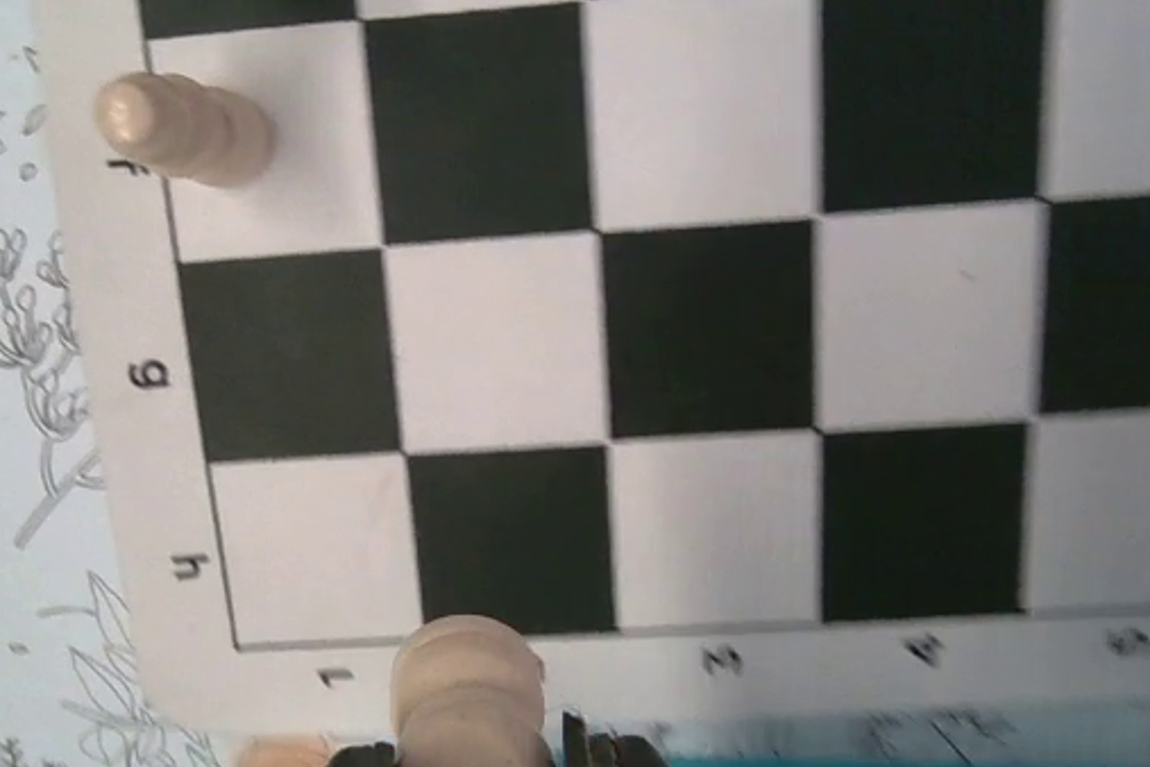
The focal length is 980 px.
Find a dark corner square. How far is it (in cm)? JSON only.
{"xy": [935, 35], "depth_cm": 15.6}
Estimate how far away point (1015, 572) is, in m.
0.176
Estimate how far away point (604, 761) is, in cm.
8.6
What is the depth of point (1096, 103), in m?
0.156
